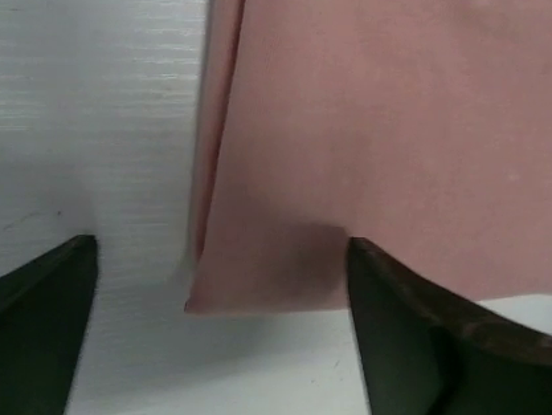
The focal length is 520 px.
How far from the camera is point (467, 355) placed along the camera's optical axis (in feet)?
0.23

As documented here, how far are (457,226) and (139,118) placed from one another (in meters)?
0.12

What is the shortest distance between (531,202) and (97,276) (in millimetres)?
158

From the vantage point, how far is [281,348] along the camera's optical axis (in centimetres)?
18.7

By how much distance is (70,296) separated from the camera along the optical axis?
0.413ft

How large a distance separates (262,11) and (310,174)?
51 millimetres

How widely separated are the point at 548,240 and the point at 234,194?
13.5cm

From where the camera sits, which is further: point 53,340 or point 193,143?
point 193,143

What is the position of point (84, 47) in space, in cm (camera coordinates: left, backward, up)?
(4.7, -12.1, 3.9)

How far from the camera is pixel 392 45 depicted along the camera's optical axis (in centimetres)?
15.1

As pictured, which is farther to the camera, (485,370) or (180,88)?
(180,88)

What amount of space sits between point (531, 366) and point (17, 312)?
85 mm

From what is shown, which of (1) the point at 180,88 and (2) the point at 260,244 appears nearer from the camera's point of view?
(1) the point at 180,88

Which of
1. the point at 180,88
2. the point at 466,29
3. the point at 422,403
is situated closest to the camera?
the point at 422,403

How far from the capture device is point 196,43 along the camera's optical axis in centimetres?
13.1

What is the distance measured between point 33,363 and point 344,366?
12.8 cm

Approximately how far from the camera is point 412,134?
167 mm

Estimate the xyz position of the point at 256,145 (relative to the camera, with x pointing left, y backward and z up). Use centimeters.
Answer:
(0.6, -14.9, 1.8)

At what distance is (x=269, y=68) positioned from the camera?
140mm

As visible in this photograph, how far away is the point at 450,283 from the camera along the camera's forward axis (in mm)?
203

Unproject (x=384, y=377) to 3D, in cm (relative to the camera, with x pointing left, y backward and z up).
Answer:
(-2.2, -11.1, -3.5)

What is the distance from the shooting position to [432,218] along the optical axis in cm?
18.6

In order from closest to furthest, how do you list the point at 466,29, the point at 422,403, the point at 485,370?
the point at 485,370 < the point at 422,403 < the point at 466,29
